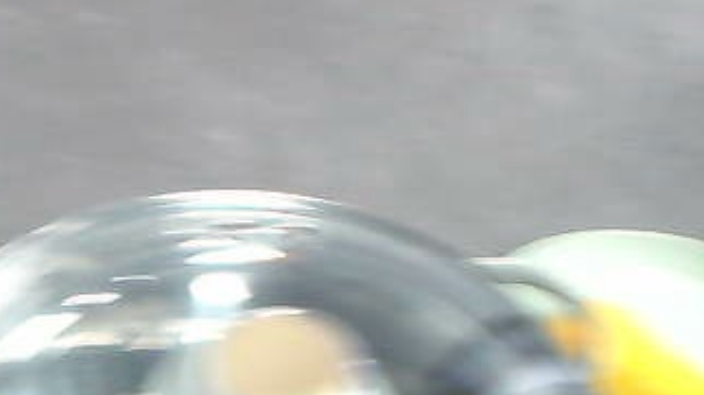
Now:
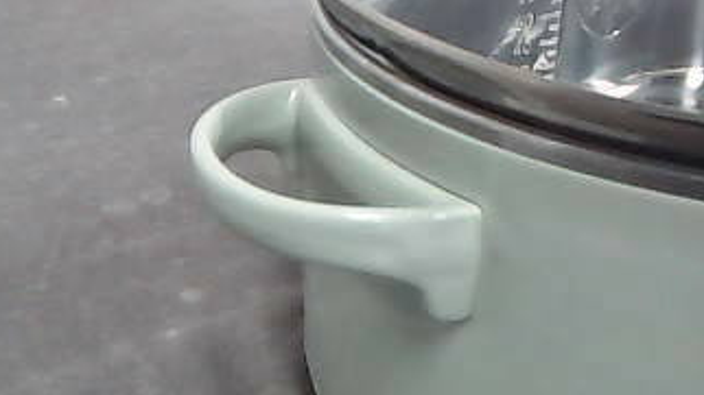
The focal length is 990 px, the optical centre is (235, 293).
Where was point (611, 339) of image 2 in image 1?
out of view
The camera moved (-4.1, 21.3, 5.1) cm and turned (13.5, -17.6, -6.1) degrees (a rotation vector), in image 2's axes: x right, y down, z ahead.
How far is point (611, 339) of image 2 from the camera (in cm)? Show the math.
In image 1: out of view, so can't triangulate
Depth ≈ 17.9 cm
